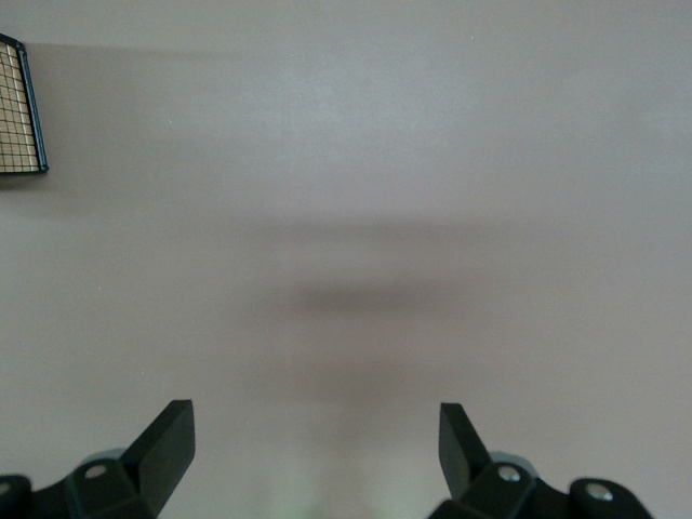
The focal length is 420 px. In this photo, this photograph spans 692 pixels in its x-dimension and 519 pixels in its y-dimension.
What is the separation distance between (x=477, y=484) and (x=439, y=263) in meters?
0.48

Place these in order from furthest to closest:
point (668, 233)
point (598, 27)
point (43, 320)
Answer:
point (43, 320)
point (668, 233)
point (598, 27)

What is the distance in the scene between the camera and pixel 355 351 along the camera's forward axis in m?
0.61

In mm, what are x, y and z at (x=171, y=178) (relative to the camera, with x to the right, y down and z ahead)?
(-234, -109, 550)

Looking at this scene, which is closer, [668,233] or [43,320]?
[668,233]

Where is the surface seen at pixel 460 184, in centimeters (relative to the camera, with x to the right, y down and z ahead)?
(14.6, -10.1, 54.8)

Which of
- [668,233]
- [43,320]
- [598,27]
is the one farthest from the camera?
[43,320]

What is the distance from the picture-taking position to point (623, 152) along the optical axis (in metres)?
0.54

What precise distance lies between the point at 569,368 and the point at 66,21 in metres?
0.81

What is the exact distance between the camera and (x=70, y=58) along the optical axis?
51.6cm

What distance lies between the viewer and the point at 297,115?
52.9 centimetres

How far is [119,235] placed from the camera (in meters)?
0.57

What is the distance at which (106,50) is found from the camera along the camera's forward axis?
1.682 ft

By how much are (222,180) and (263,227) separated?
0.268 feet

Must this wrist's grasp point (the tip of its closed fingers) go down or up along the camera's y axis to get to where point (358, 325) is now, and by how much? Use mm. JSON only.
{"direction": "down", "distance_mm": 33}

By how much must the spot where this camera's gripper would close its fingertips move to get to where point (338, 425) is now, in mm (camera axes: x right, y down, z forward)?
(-4, 191, 474)

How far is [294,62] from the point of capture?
51.4cm

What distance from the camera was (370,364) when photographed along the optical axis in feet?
2.01

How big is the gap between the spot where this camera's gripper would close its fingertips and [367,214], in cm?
41.5

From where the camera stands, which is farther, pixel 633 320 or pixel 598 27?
pixel 633 320

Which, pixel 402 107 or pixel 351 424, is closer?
pixel 402 107

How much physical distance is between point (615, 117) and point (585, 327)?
285 millimetres

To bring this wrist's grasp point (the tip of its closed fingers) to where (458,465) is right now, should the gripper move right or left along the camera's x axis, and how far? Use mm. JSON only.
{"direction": "right", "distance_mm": 44}

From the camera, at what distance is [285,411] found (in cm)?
63.2

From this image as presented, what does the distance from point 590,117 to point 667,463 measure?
0.55 m

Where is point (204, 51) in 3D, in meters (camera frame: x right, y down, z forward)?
(-0.177, -0.259, 0.512)

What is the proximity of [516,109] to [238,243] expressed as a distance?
40.1 cm
